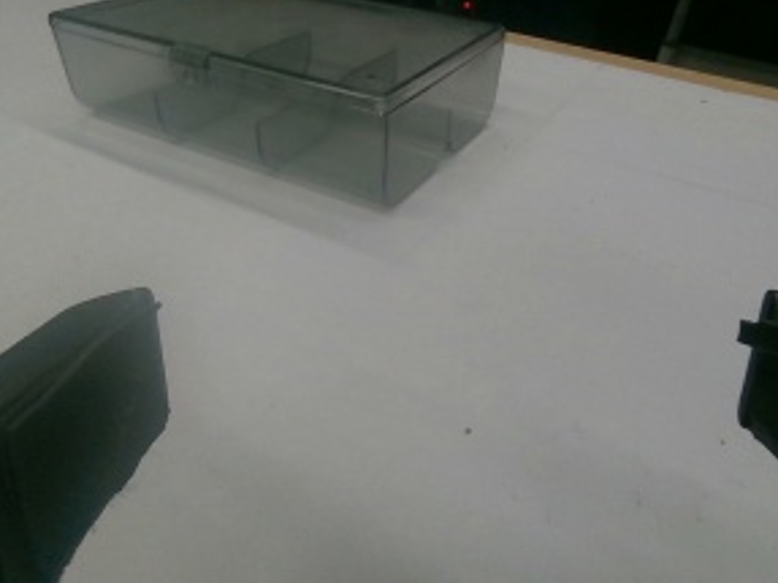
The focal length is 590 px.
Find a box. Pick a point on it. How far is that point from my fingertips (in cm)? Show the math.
Where the fingertips would meet: pixel (449, 324), depth ≈ 11.2 cm
Box: pixel (277, 79), depth ≈ 22.8 cm
Ahead = object depth − fingertip depth = 22.8 − 11.2 = 11.6 cm
Right of the fingertips ≈ -5.7 cm
Down from the fingertips ≈ -8.8 cm
Total distance = √(ahead² + right² + down²) = √(11.6² + (-5.7)² + (-8.8)²) = 15.6 cm
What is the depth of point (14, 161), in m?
0.26
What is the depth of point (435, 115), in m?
0.25
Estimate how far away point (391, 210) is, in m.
0.24
